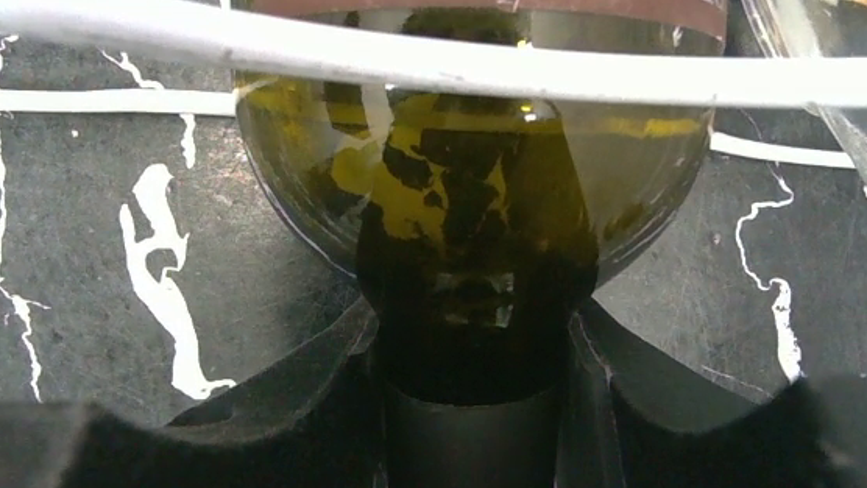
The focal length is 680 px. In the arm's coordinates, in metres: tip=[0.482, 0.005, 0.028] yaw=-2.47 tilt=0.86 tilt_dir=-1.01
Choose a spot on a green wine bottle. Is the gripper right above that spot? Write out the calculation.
Green wine bottle: pixel (477, 176)
Where the gripper would land: (476, 286)
Offset right in the image ~ -0.008 m
Offset up in the image ~ 0.023 m
Image right, in the arm's axes = (cos(yaw), sin(yaw)) = (cos(-2.47), sin(-2.47)) = (-0.783, -0.622)
Image up, in the arm's axes = (-sin(yaw), cos(yaw)) = (0.622, -0.783)
Move = offset right * image right + offset up * image up = -0.008 * (-0.783, -0.622) + 0.023 * (0.622, -0.783) = (0.021, -0.013) m
Goal = tip + move = (0.482, 0.005) + (0.021, -0.013) = (0.503, -0.008) m
Distance to move = sqrt(0.021**2 + (-0.013)**2) = 0.025 m
Lined up (within 0.02 m)? 0.025 >= 0.02, so no
